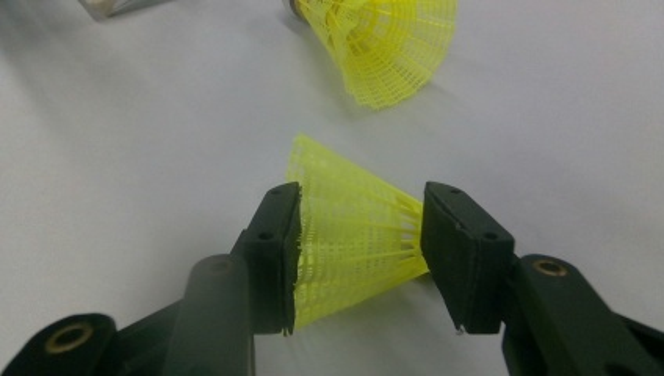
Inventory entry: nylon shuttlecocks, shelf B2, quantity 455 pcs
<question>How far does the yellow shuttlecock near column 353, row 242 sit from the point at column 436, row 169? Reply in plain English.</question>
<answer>Roughly 85mm.</answer>
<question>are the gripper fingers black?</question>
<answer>Yes, both gripper fingers are black.</answer>
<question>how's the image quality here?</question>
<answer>Slightly soft and grainy</answer>
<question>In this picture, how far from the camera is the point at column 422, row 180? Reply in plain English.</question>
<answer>Around 158mm.</answer>
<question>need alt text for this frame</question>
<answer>A black two-finger gripper closes around a yellow shuttlecock on a pale surface, with another one behind it.</answer>
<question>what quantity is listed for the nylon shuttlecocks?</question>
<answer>The listed quantity is 455 pcs.</answer>
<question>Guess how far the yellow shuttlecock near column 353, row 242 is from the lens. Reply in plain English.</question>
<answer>Its depth is about 93mm.</answer>
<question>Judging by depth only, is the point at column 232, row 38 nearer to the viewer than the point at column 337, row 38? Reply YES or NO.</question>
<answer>NO</answer>
